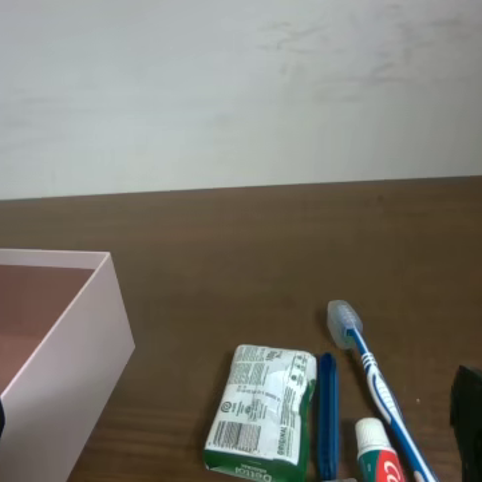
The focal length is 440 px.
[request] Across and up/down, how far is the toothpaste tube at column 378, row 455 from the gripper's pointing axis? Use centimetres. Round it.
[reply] It's 9 cm to the right and 13 cm down.
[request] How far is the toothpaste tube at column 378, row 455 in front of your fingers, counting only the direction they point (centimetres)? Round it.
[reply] 9 cm.
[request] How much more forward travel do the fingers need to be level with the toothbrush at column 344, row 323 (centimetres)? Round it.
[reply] 20 cm in the pointing direction.
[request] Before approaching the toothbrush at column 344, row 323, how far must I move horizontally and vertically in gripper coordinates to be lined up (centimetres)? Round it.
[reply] To line the gripper up with the toothbrush at column 344, row 323 in its own frame, it should move 10 cm to the right and 12 cm down.
